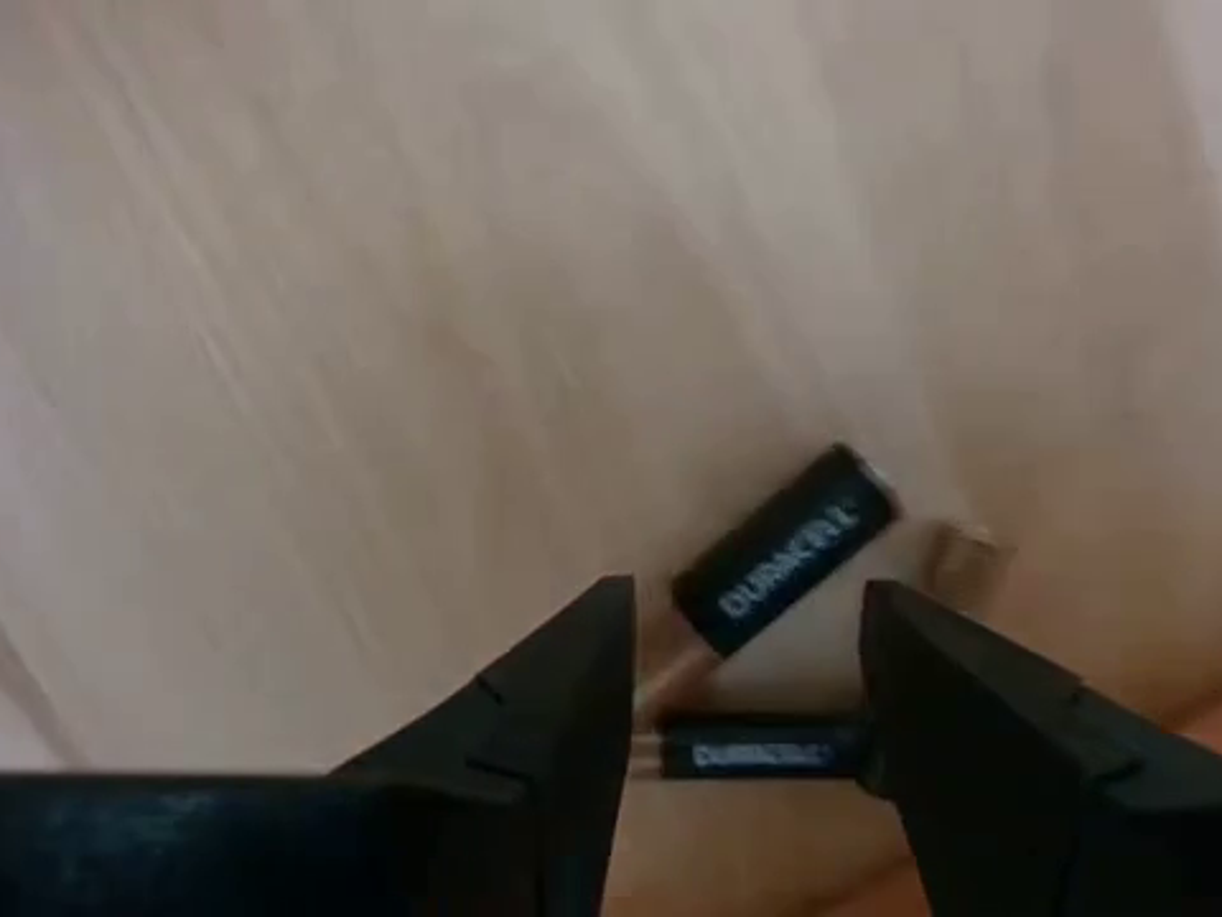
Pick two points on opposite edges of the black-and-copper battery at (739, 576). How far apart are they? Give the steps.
Physical size: about 1.3 cm
Edge pixels: (713, 545), (775, 619)
Size in the image = sqrt((775 - 713)^2 + (619 - 545)^2) = 97 px
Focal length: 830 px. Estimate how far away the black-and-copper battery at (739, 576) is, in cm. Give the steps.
Depth = focal length * physical size / size in the image = 830 * 1.3 / 97 = 11.1 cm
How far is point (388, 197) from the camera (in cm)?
11.3
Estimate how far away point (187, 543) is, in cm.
12.0
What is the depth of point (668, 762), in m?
0.122
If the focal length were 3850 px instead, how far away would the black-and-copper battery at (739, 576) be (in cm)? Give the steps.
Depth = focal length * physical size / size in the image = 3850 * 1.3 / 97 = 51.6 cm
